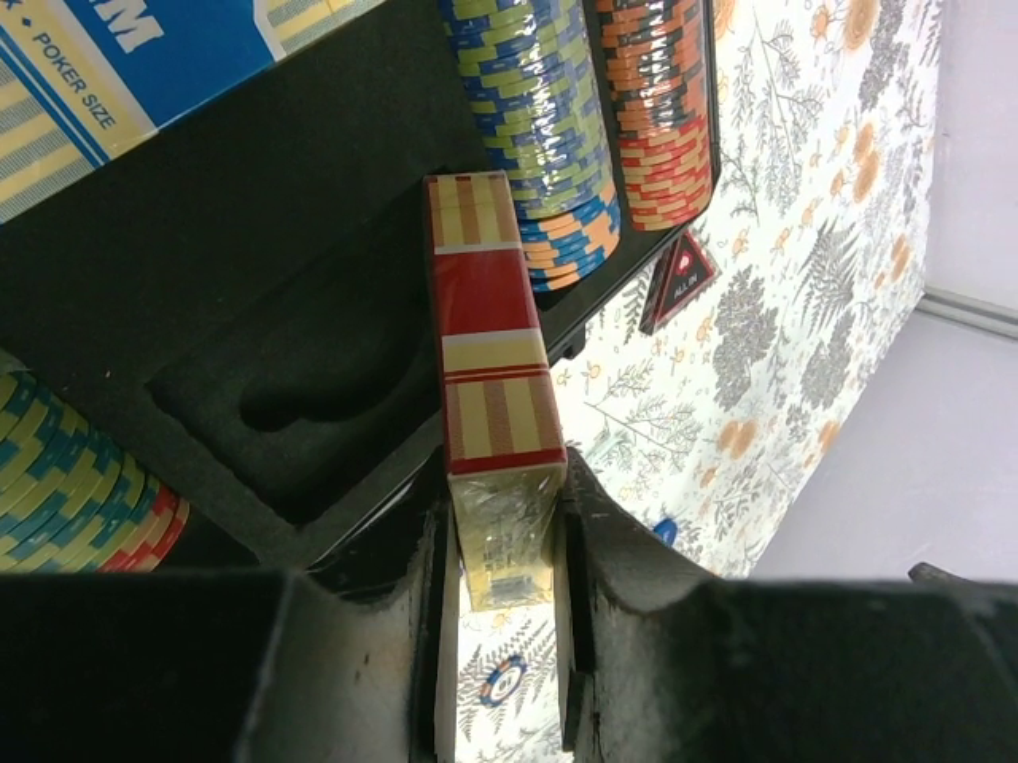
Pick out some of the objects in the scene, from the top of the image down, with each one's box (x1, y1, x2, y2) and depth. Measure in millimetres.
- poker chip: [596, 0, 713, 230], 183 mm
- poker chip: [439, 0, 612, 221], 152 mm
- poker chip: [0, 372, 189, 572], 118 mm
- poker chip: [479, 655, 528, 707], 421 mm

